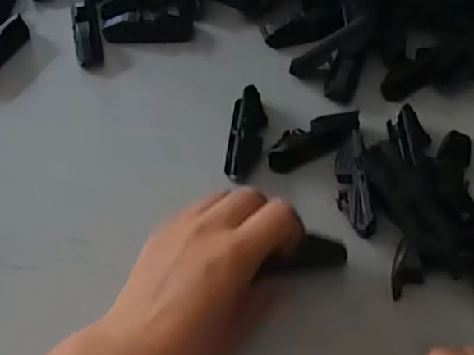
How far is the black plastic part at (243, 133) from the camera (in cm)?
39.6
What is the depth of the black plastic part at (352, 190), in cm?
36.6
